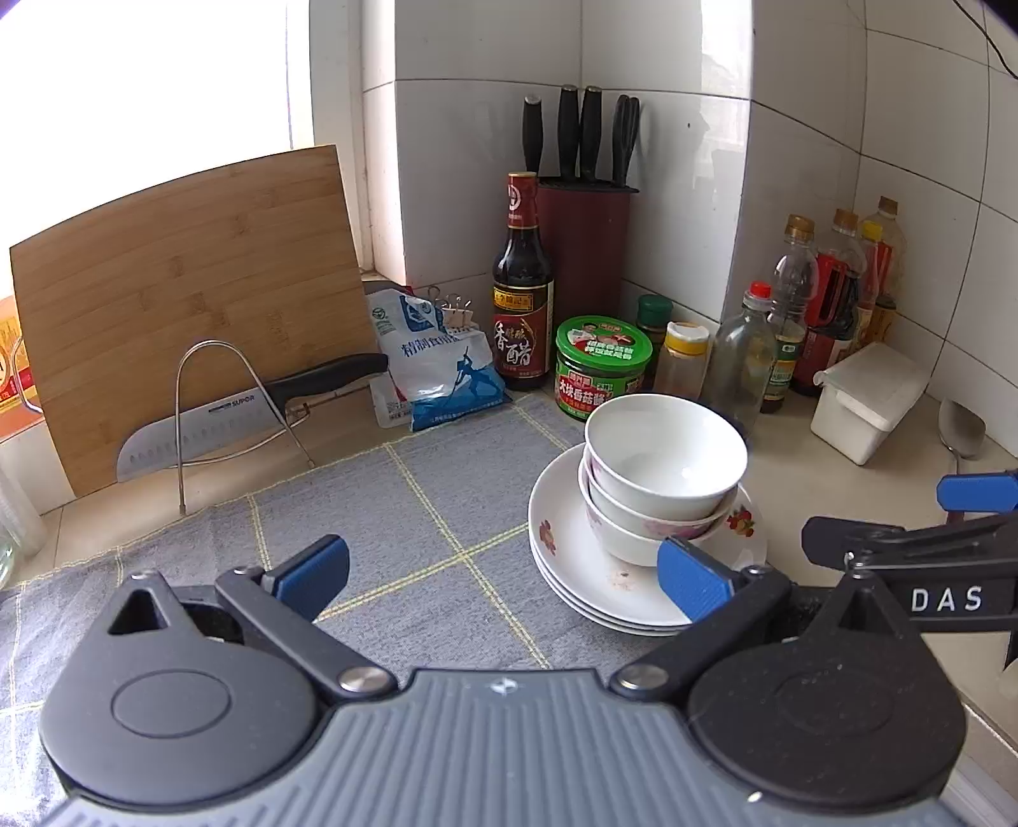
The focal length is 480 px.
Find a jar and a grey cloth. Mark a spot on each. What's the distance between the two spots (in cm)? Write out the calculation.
Jar: pixel (602, 360), depth ≈ 44.4 cm
Grey cloth: pixel (429, 509), depth ≈ 38.3 cm
Offset across the image ≈ 20.3 cm
Depth offset = 44.4 - 38.3 = 6.1 cm
Straight-line distance = √(offset across the image² + depth offset²) = √(20.3² + 6.1²) = 21.2 cm
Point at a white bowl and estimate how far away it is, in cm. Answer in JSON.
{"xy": [666, 457], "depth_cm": 31.7}
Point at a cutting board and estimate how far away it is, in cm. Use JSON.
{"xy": [242, 254], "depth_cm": 35.8}
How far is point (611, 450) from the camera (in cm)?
31.3
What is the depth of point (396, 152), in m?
0.421
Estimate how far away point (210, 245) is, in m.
0.337
